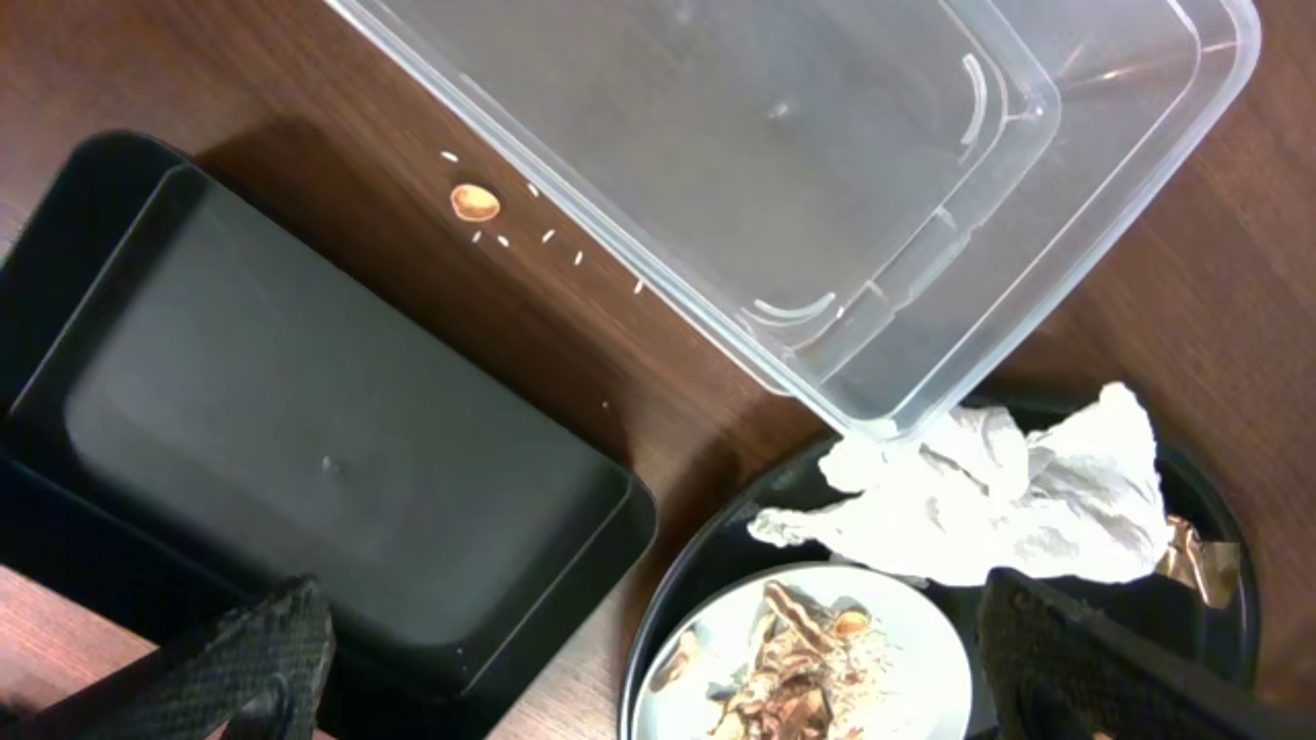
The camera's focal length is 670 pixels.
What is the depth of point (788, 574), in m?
0.34
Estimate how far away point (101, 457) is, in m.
0.31
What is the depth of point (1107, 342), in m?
0.35
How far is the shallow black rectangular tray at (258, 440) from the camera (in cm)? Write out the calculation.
Real size ≈ 18.1 cm
Edges: (154, 641), (390, 307)
Apparent size = √((390 - 154)² + (641 - 307)²) = 409 px
Depth = focal length · real size / apparent size = 670 · 18.1 / 409 = 29.7 cm
